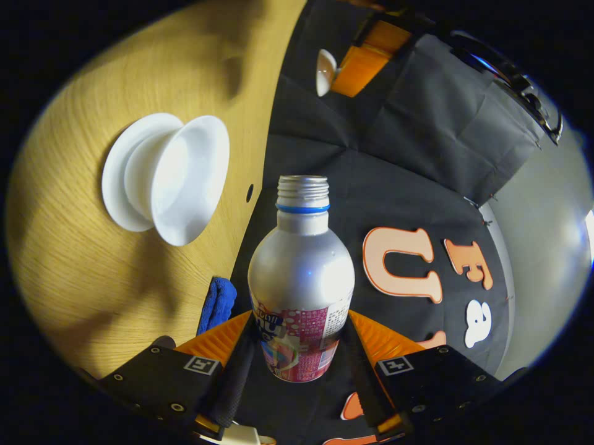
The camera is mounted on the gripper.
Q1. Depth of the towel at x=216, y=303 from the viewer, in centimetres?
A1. 28.8

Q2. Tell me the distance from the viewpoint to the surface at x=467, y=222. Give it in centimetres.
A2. 84.0

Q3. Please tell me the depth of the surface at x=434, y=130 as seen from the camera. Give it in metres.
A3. 0.662

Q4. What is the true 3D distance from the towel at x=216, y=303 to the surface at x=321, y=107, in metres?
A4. 0.774

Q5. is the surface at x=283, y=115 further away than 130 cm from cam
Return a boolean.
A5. false

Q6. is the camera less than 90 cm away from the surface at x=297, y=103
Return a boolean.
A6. true

